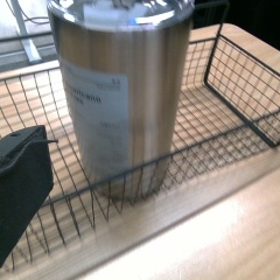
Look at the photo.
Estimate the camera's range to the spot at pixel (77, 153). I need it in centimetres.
28.6cm
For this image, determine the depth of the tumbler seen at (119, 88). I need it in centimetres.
15.2cm
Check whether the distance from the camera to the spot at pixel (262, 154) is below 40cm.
yes
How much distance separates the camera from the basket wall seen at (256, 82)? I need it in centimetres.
39.6cm
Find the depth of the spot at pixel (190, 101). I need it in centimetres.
35.4cm
